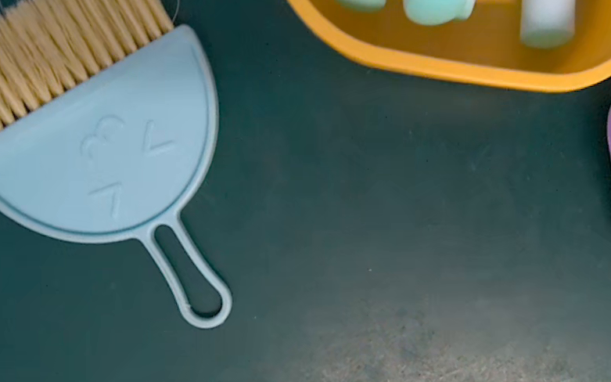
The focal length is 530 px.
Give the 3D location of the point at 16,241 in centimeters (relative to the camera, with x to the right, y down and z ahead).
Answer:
(-13.9, 2.6, 29.2)

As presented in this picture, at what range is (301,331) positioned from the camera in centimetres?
28.5

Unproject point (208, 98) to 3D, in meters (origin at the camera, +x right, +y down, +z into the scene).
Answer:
(-0.043, -0.039, 0.273)

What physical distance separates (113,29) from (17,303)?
0.448 ft

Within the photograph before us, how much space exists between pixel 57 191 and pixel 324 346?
148 millimetres

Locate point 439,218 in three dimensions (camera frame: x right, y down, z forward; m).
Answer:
(0.073, 0.014, 0.276)

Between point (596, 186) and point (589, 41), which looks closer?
point (589, 41)

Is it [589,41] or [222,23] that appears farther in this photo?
[222,23]

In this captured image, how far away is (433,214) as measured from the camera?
27.6 centimetres

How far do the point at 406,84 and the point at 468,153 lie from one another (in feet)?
0.151

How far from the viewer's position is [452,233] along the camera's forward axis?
10.85 inches

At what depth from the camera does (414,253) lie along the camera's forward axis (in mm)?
278

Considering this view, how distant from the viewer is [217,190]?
0.929 feet

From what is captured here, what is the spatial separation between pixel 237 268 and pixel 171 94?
8.5 cm

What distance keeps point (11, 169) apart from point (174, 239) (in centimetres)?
7.6

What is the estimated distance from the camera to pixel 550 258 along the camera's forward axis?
0.272m

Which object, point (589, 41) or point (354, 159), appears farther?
point (354, 159)

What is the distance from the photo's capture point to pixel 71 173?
280mm

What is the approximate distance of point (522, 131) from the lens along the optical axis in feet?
0.885

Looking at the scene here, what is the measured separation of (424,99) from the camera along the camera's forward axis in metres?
0.273

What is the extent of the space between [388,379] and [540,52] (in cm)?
17.9
